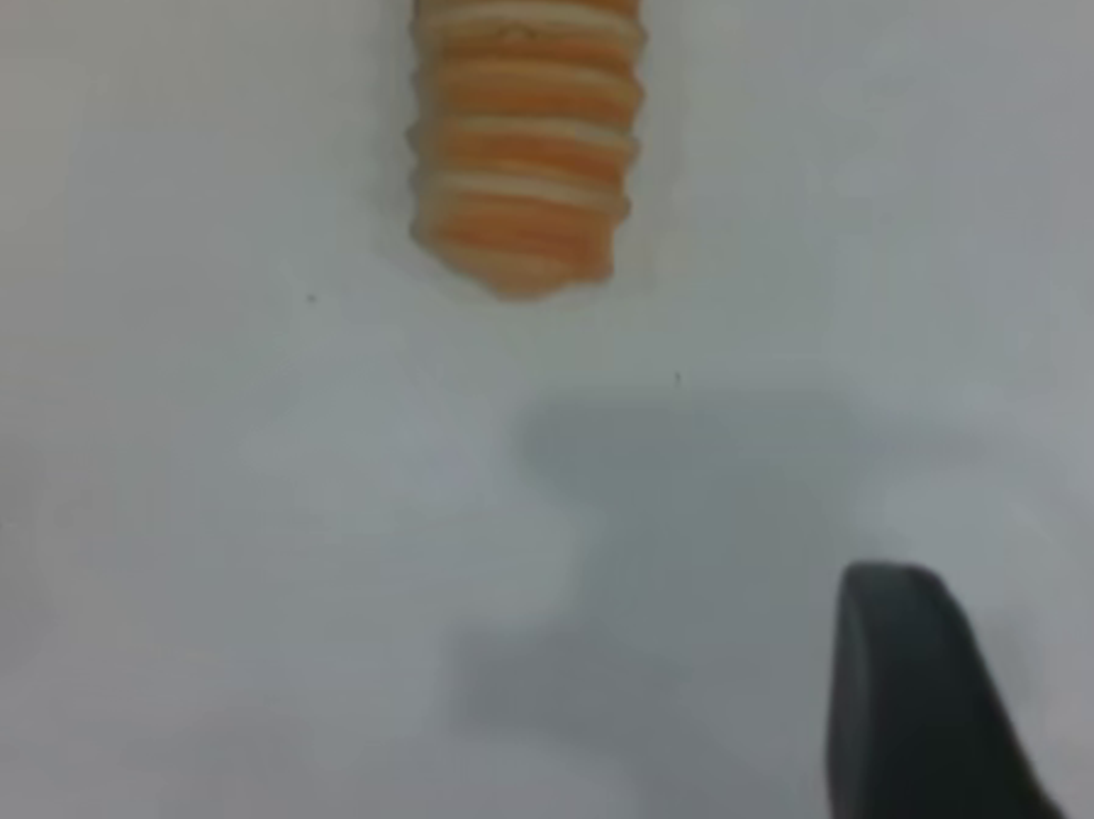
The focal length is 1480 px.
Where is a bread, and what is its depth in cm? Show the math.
Location: (527, 84)
Endpoints: (412, 20), (644, 29)
Span in pixels = √((644 − 412)² + (29 − 20)²) = 232 px
True span ≈ 6.2 cm
Distance = focal length × true span / span in pixels = 1480 × 6.2 / 232 = 39.6 cm
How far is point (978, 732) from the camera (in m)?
0.101
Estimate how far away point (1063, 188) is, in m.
0.433
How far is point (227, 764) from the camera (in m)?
0.402
